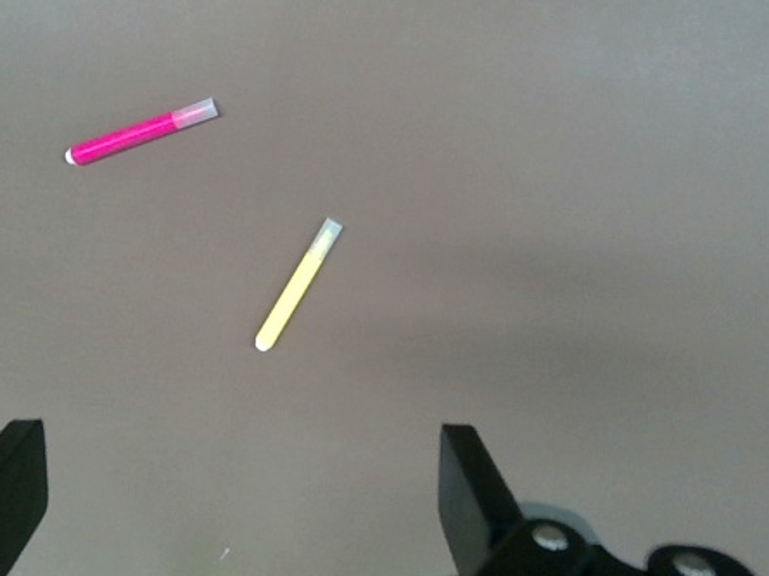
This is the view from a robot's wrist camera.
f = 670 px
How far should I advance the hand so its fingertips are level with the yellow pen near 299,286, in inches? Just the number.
16.4
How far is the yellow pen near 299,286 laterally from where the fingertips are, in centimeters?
1.9 to the right
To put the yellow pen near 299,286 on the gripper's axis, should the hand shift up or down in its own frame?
down
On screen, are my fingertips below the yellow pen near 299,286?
yes
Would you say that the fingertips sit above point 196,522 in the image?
yes
